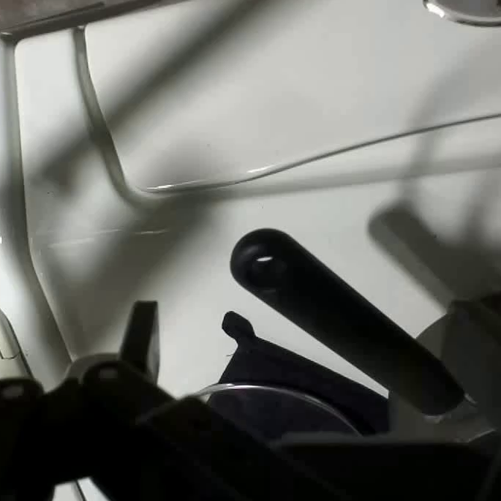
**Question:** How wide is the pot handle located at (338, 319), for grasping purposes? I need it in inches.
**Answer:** 1.1

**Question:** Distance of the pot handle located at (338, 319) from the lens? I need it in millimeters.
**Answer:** 224

